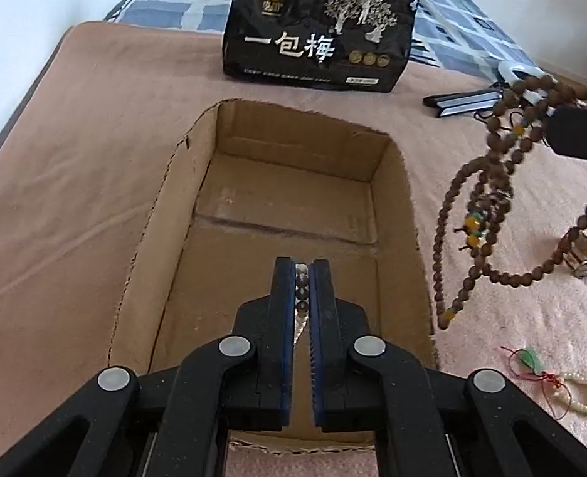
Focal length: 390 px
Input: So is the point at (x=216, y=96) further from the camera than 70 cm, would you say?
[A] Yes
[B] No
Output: [B]
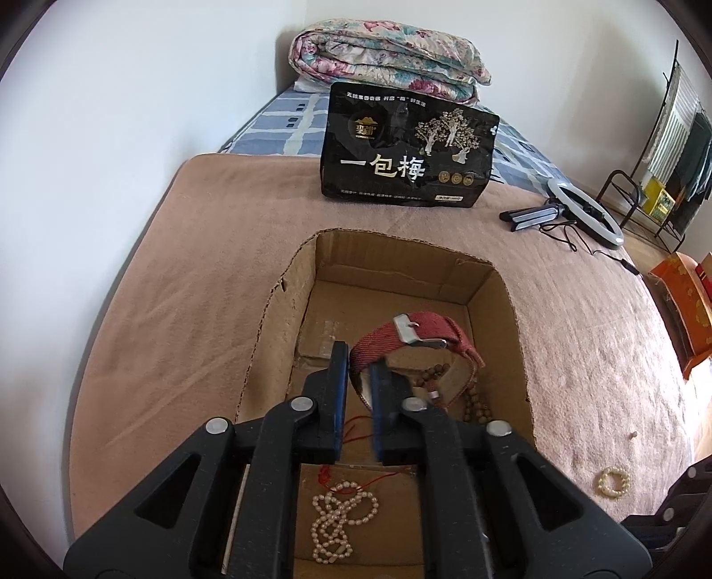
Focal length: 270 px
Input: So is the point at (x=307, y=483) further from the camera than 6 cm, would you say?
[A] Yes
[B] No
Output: [A]
